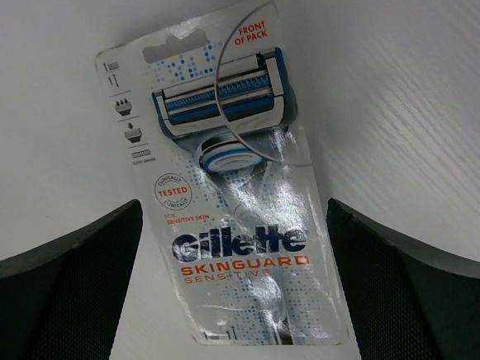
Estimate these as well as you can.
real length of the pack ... 19.8 centimeters
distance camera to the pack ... 16.6 centimeters
